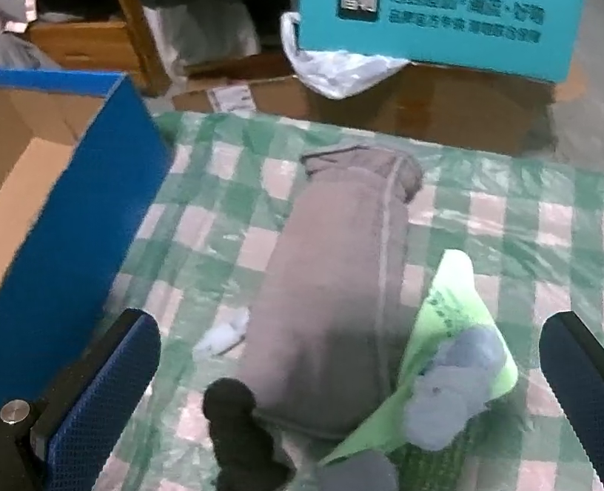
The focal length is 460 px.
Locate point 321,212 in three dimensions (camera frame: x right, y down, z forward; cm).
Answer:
(1.3, -2.2, 30.7)

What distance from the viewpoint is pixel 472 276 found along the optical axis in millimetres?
333

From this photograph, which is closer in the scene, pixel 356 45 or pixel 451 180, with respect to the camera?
pixel 451 180

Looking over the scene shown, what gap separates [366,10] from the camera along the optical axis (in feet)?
1.579

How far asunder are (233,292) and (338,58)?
0.337m

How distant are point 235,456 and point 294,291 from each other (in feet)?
0.373

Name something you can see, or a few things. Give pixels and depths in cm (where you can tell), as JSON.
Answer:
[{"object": "teal box", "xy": [435, 12], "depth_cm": 46.0}, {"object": "light-green cloth", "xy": [455, 323]}, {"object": "black sock", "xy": [243, 449], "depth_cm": 26.2}, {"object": "folded grey garment", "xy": [333, 292], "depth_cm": 29.9}, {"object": "pale blue sock", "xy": [455, 397], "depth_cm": 24.0}, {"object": "empty blue cardboard box", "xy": [22, 218]}]

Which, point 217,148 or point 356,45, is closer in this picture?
point 217,148

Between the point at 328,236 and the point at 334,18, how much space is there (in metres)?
0.329

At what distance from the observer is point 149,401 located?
12.01 inches

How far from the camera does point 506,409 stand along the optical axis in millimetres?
286

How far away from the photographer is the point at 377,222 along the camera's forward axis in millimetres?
309

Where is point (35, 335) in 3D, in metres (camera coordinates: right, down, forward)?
(-0.186, 0.067, 0.276)

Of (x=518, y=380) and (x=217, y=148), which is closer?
(x=518, y=380)

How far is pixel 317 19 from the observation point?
1.659 feet

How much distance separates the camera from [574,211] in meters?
0.330

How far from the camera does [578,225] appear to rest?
32.7 centimetres

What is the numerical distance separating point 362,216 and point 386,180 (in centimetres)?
3.4
